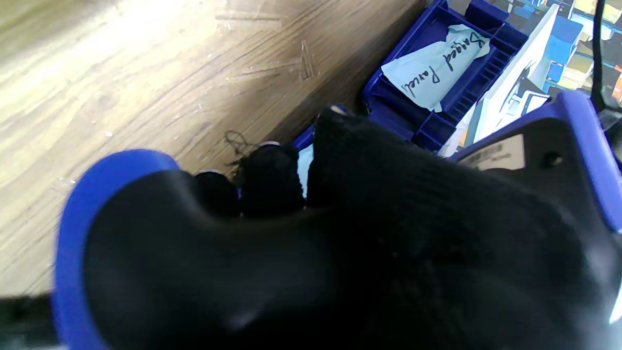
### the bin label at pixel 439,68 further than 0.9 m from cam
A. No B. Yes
A

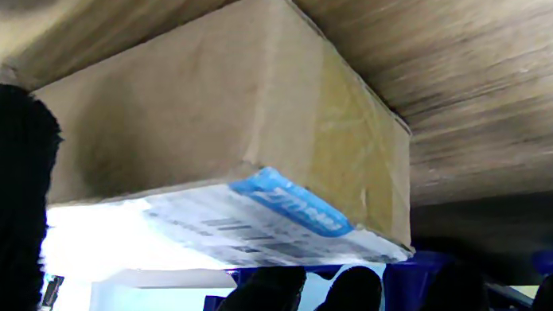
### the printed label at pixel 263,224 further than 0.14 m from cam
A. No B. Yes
A

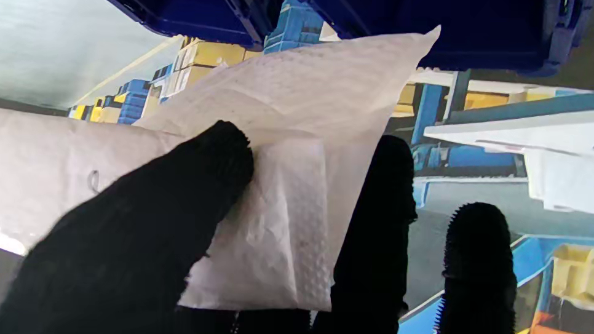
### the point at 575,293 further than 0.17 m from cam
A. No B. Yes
B

